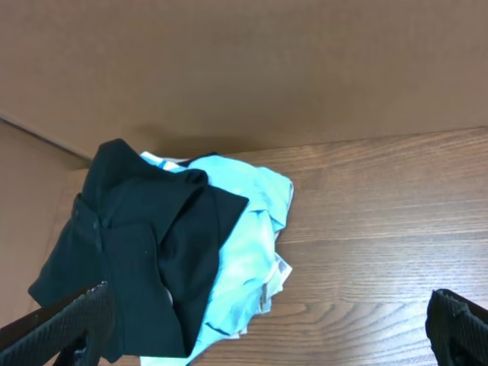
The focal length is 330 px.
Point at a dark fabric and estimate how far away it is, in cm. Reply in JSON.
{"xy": [145, 232], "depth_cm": 30.8}
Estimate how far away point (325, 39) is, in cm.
33.1
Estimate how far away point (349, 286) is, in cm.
46.5
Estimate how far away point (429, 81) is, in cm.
39.7
